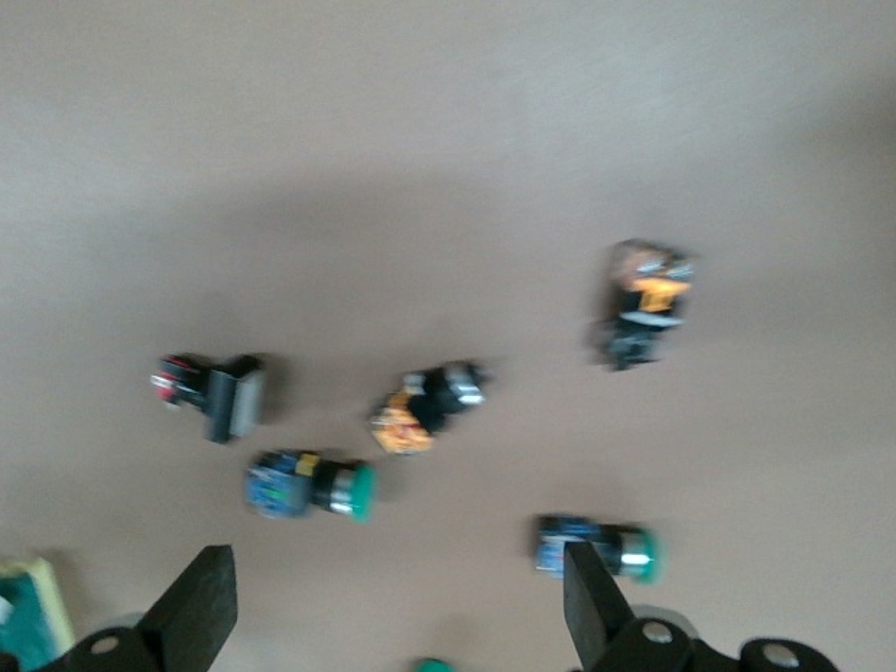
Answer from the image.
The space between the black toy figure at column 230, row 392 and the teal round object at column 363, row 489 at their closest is 0.071 m.
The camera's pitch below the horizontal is 73 degrees.
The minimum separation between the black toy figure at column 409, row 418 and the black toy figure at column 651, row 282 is 0.073 m.
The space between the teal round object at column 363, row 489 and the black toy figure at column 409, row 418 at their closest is 0.026 m.
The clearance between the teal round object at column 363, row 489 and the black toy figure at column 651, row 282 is 0.168 m.
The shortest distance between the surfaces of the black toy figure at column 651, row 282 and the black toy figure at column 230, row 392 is 0.209 m.
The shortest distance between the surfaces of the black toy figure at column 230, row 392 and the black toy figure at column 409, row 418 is 0.071 m.
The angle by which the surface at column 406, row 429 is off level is 9 degrees.
